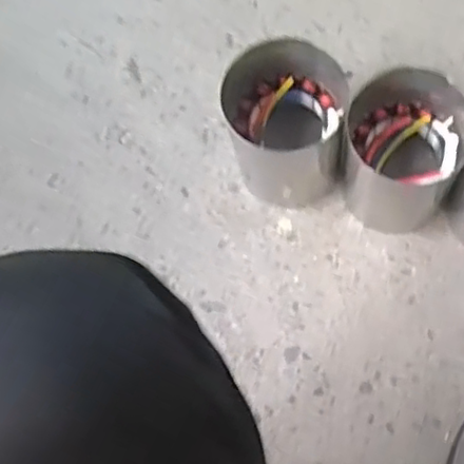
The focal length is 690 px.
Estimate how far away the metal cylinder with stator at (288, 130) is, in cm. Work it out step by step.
Opposite edges: (285, 37), (285, 207)
Real size ≈ 17.7 cm
Size in the image = 207 - 37 = 170 px
Depth = focal length * real size / size in the image = 690 * 17.7 / 170 = 71.8 cm
